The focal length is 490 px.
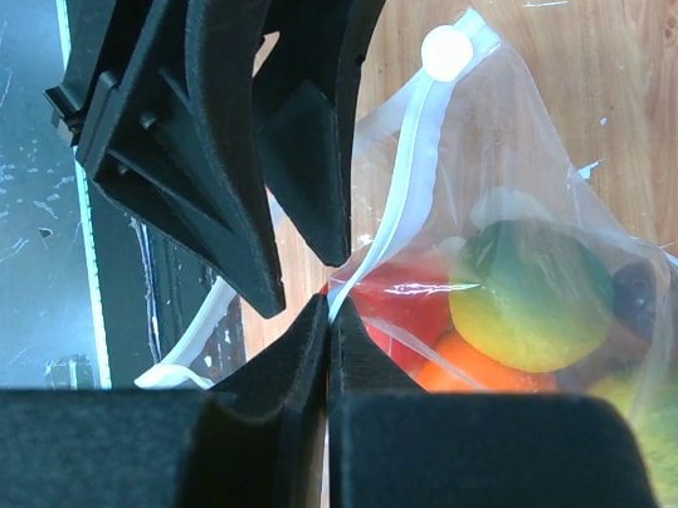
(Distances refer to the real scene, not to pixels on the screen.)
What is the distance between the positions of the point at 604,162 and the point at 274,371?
0.775 feet

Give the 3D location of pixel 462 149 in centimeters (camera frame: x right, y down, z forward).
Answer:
(6.4, -5.5, 25.2)

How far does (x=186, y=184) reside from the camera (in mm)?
158

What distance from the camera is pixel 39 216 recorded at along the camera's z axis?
0.416m

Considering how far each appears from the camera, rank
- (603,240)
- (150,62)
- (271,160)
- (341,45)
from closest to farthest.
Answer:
1. (150,62)
2. (341,45)
3. (271,160)
4. (603,240)

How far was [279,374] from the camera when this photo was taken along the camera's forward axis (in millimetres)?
88

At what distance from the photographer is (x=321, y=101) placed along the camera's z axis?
0.164m

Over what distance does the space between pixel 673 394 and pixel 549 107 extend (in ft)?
0.510

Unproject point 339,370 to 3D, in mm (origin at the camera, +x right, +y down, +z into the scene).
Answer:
(0, 21, 89)

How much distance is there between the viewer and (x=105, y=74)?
131 millimetres

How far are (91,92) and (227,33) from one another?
66 mm

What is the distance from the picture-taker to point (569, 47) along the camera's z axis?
0.255m

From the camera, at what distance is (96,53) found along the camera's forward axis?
5.24 inches

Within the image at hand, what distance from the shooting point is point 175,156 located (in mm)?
156

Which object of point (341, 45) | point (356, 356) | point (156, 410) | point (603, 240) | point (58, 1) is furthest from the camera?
point (58, 1)

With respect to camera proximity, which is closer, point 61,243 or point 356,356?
point 356,356

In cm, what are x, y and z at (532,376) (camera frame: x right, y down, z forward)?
(8.9, 5.6, 22.3)

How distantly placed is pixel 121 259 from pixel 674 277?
14.56 inches

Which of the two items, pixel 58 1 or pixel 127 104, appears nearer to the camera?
pixel 127 104

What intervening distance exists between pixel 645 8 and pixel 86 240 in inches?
16.14

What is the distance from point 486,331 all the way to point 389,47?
178 mm

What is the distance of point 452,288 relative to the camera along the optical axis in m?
0.234

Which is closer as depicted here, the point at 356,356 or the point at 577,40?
the point at 356,356
